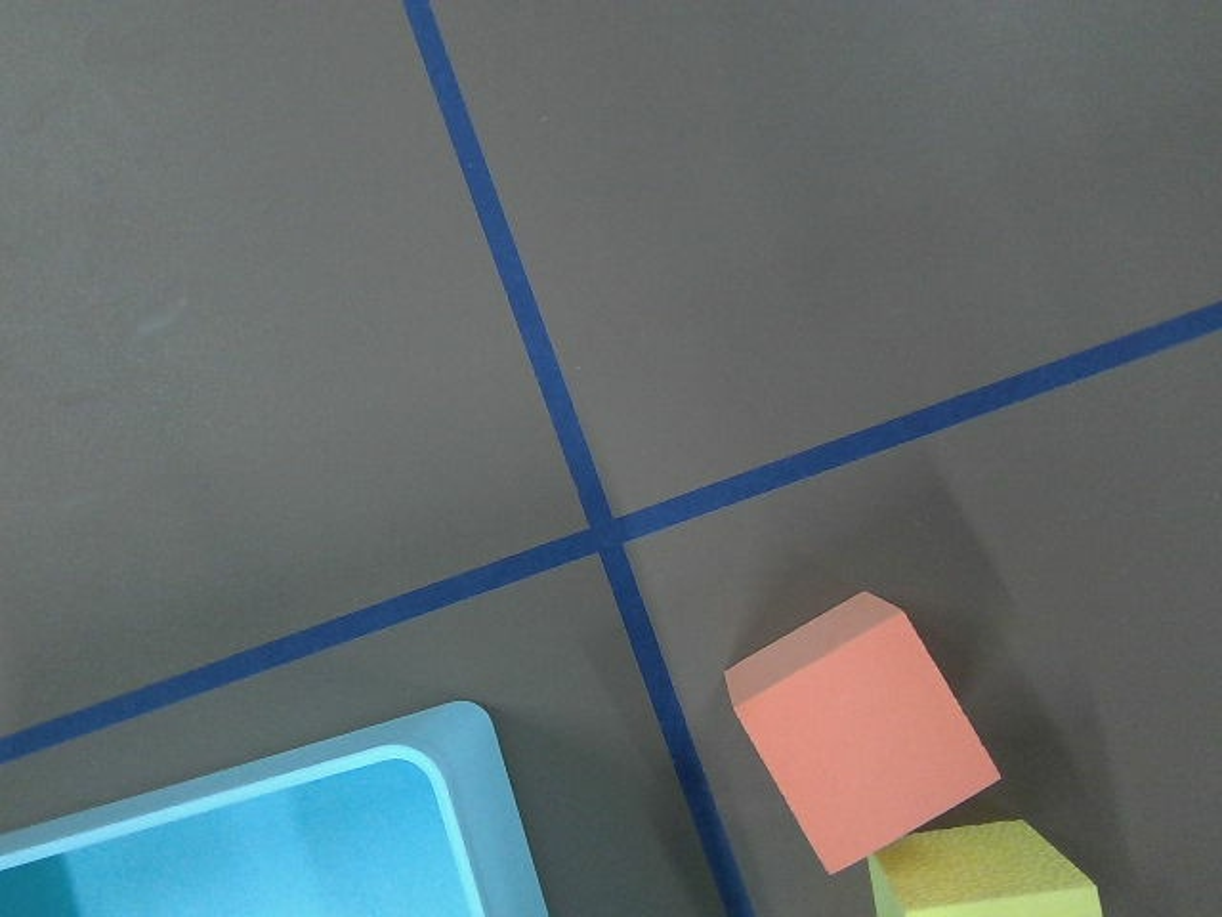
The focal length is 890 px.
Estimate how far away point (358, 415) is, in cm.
36.1
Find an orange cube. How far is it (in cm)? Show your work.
Location: (863, 736)
Opposite edges: (800, 629), (915, 827)
Apparent span = sqrt((915 - 800)**2 + (827 - 629)**2) = 229 px
Actual span ~ 7.7 cm
Distance = focal length * actual span / apparent span = 890 * 7.7 / 229 = 29.9 cm
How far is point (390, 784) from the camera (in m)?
0.352
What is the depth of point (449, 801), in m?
0.255
